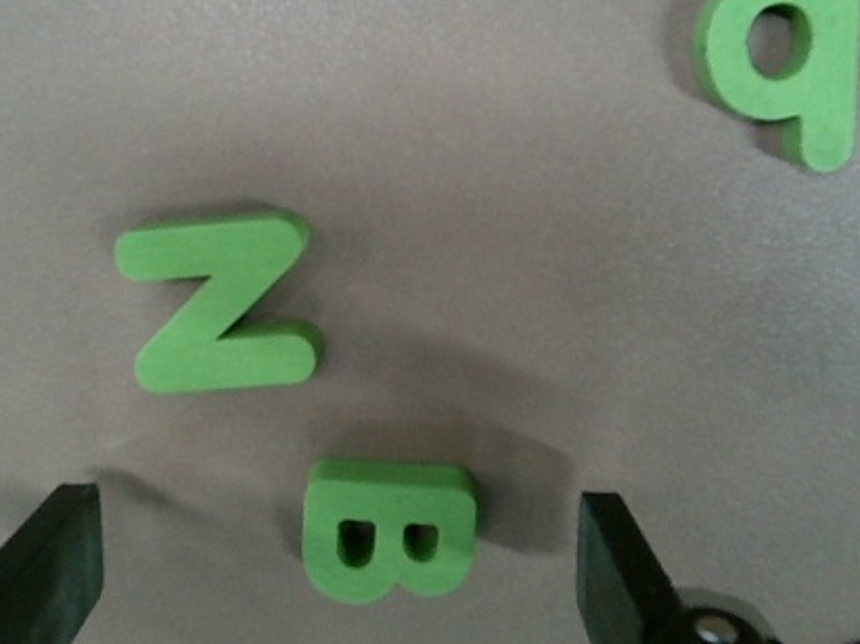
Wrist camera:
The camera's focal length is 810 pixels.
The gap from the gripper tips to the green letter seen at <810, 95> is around 11.9 cm.
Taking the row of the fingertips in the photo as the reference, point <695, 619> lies below it.
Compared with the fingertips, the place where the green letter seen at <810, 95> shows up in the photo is higher.
